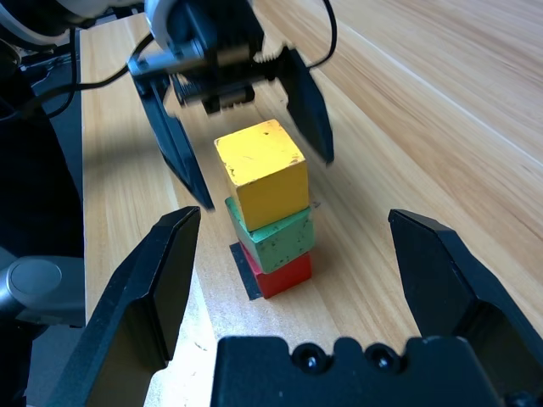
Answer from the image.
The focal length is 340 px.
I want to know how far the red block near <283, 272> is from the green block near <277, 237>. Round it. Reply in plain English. The red block near <283, 272> and the green block near <277, 237> are 0.04 m apart.
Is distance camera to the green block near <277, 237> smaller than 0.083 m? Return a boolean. false
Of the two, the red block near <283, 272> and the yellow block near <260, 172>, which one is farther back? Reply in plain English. Comparing how far the red block near <283, 272> and the yellow block near <260, 172> are from the camera, the farther is the red block.
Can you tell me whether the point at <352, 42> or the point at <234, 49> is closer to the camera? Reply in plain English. Of the point at <234, 49> and the point at <352, 42>, the one nearer the lens is the point at <234, 49>.
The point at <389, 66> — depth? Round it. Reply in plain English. Relative to the camera, the point at <389, 66> sits at a depth of 0.41 m.
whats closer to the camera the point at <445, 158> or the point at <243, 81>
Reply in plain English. Depth-wise, of the point at <445, 158> and the point at <243, 81>, the nearer is the point at <243, 81>.
